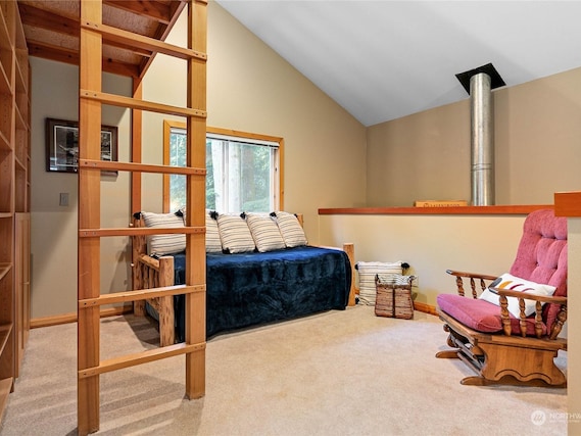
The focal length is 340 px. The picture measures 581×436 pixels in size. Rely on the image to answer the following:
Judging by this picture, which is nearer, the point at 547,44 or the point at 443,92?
the point at 547,44

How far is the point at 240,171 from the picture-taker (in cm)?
419

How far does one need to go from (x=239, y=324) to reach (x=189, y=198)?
1413 mm

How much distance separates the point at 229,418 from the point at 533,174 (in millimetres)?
3444

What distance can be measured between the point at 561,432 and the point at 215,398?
1.62 meters

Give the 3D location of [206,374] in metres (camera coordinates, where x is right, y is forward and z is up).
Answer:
(-0.51, 2.05, -0.95)

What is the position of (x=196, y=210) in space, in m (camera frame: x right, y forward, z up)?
(-0.50, 1.79, 0.04)

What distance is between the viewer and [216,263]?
274 centimetres

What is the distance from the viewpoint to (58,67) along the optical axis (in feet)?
9.73

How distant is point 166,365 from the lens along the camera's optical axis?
2176 mm

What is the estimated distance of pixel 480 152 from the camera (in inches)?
139

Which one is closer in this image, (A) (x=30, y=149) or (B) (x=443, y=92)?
(A) (x=30, y=149)

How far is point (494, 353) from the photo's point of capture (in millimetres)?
1970

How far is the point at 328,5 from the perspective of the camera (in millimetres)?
3395

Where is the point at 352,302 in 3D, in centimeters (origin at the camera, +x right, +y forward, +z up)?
(66, 363, -90)

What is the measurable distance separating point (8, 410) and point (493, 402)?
8.05 ft

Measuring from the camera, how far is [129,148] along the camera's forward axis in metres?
3.33

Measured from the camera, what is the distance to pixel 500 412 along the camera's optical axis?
1.72 metres

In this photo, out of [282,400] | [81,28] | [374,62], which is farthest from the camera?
[374,62]

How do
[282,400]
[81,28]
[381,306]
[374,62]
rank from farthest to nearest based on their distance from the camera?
[374,62] → [381,306] → [282,400] → [81,28]

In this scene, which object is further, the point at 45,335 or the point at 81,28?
the point at 45,335

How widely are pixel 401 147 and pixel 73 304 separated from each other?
4.19 m

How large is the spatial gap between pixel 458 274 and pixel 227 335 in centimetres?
182
